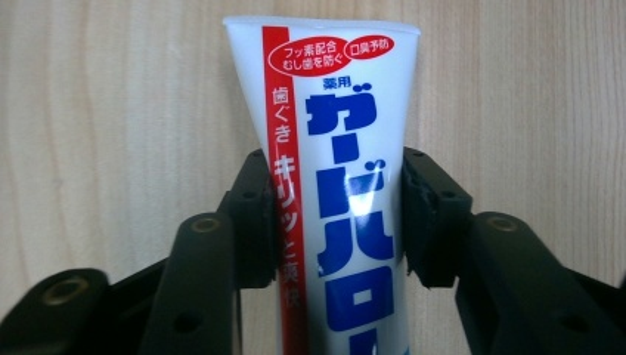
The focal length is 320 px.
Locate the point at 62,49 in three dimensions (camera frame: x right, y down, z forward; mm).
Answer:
(-91, -47, 116)

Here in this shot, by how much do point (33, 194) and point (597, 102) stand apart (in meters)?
0.21

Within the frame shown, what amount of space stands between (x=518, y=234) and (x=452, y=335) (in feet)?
0.21

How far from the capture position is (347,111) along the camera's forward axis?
0.08 m

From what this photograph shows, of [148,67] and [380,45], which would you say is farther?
[148,67]

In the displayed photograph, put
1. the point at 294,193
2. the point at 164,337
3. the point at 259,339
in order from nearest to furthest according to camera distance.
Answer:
the point at 164,337, the point at 294,193, the point at 259,339

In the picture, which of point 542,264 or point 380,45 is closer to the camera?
point 542,264

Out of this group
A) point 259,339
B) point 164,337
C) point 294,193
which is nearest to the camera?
point 164,337

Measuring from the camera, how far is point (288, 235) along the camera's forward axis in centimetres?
8.4

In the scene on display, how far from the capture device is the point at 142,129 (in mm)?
115

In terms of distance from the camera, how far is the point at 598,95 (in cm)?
11.8

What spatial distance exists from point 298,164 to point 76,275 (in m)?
0.05

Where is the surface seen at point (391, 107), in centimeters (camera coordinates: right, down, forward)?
(2.1, -1.9, 8.6)

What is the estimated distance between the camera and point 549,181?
4.58 inches

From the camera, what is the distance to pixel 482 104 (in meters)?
0.12

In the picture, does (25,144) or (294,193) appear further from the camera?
(25,144)

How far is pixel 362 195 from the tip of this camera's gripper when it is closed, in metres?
0.03

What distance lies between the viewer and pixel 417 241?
0.08m

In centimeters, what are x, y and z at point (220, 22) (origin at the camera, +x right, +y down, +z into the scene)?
(-3.4, -5.7, 11.7)

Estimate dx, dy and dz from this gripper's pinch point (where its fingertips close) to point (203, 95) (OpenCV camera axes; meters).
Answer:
(-0.050, -0.032, 0.004)

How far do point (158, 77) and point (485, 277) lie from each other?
0.12 meters

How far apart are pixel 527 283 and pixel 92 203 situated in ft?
0.43

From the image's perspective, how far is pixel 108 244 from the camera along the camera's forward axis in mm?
113

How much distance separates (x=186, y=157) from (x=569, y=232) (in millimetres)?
141

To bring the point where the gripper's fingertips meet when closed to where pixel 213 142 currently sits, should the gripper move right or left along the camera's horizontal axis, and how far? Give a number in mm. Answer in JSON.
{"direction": "left", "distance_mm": 46}

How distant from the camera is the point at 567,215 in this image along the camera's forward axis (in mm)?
116

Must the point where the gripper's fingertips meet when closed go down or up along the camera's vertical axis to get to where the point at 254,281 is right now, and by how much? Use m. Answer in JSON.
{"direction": "down", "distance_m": 0.024}
